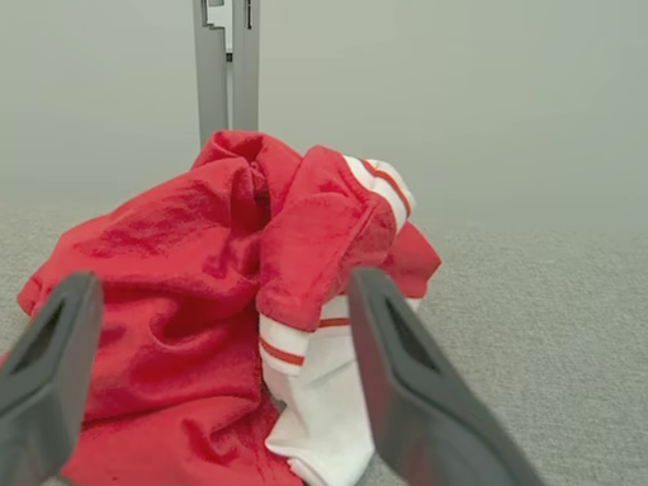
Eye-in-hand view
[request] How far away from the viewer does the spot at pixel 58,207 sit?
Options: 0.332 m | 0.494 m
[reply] 0.494 m
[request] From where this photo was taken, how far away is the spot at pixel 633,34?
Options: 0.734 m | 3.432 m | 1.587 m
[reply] 0.734 m
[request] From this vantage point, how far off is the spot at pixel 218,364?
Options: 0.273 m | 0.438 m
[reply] 0.273 m
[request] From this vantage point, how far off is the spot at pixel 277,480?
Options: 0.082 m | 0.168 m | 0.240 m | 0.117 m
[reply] 0.240 m
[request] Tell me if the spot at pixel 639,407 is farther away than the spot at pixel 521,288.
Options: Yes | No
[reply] No
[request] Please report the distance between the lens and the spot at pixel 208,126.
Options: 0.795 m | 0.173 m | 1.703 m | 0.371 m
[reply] 0.795 m
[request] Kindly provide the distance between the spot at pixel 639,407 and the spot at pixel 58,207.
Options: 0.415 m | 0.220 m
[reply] 0.415 m
